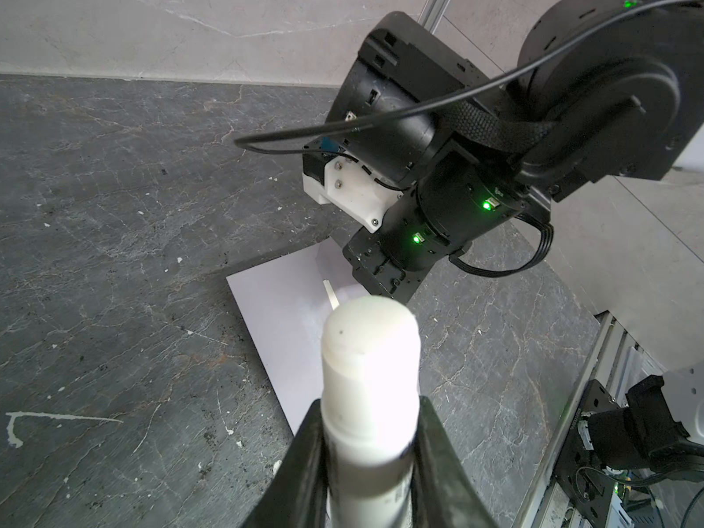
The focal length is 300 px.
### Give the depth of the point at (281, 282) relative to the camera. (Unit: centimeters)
Close to 36.0 centimeters.

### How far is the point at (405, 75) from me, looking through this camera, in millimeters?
I'd say 140 millimeters.

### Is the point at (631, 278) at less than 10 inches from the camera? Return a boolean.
False

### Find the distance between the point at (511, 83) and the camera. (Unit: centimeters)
The point at (511, 83) sits about 15.4 centimeters away.

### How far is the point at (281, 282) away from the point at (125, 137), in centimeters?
It's about 26.2 centimeters.

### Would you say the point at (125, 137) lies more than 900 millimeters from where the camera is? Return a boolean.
False

